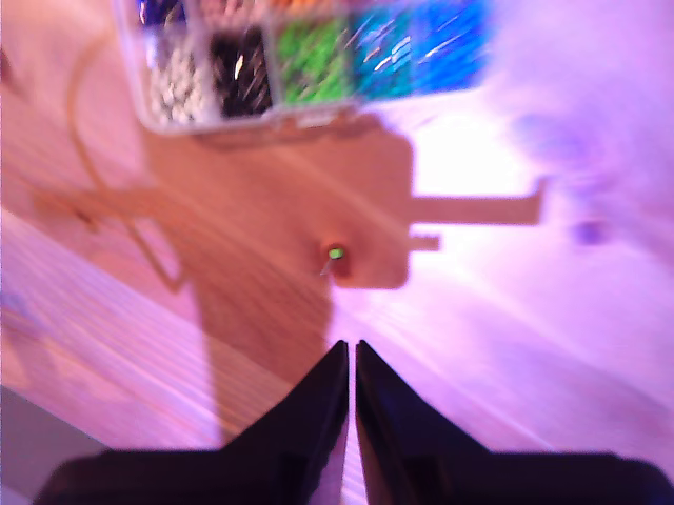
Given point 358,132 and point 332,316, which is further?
point 332,316

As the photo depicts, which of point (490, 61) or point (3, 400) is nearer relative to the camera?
point (490, 61)

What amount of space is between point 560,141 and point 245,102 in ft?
0.38

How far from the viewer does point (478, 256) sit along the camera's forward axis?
19.4cm

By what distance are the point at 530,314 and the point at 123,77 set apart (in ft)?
0.61

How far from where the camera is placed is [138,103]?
0.18 meters

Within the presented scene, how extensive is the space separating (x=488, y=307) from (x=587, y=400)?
0.212ft

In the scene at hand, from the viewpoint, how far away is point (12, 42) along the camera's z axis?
0.18m

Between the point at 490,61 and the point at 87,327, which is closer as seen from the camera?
the point at 490,61

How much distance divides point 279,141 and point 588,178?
0.12m

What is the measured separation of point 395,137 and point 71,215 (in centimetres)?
13.9

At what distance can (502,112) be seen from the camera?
0.571 ft

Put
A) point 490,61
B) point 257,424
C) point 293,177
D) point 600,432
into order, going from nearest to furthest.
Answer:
point 257,424 < point 490,61 < point 293,177 < point 600,432

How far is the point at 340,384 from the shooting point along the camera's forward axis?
104mm

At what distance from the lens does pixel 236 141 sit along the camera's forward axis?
0.609 ft

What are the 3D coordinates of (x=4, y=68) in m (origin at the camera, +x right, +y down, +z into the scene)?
(-0.130, -0.072, 0.182)

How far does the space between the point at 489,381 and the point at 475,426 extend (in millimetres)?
25

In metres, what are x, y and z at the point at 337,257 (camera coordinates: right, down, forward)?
(-0.003, 0.001, 0.199)

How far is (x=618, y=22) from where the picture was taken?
0.16m

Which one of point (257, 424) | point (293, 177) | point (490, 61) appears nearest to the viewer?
point (257, 424)

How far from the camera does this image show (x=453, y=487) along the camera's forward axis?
5.2 centimetres

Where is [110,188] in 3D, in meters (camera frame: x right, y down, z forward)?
(-0.096, -0.027, 0.196)

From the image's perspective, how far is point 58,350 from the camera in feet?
0.74
